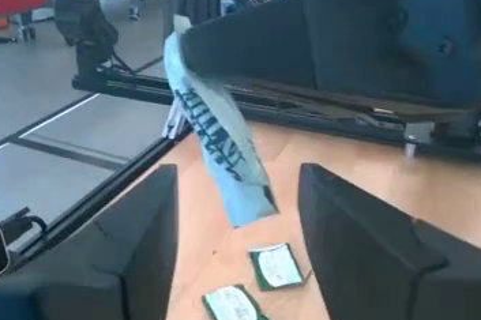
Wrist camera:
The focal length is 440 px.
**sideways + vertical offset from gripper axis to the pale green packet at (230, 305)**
right: 14 millimetres; down: 210 millimetres

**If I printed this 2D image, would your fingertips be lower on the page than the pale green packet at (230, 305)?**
no

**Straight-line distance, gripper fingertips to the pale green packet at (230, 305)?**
279 millimetres

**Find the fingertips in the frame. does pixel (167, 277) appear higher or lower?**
lower

